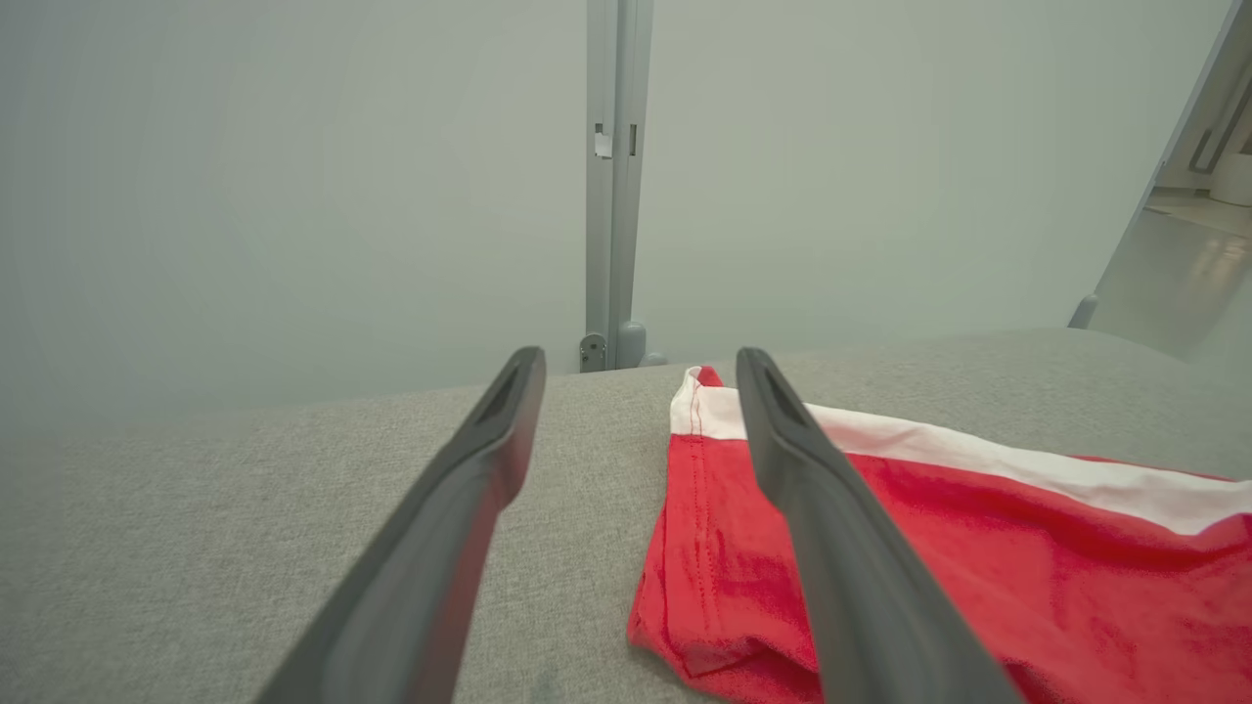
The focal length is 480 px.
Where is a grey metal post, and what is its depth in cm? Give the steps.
Location: (603, 176)
Endpoints: (585, 185), (640, 186)
Apparent span = sqrt((640 - 585)**2 + (186 - 185)**2) = 55 px
Real span ~ 6.9 cm
Depth = focal length * real span / apparent span = 480 * 6.9 / 55 = 60.2 cm
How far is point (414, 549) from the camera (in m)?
0.062
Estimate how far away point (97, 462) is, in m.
0.237
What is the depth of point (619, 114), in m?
0.542
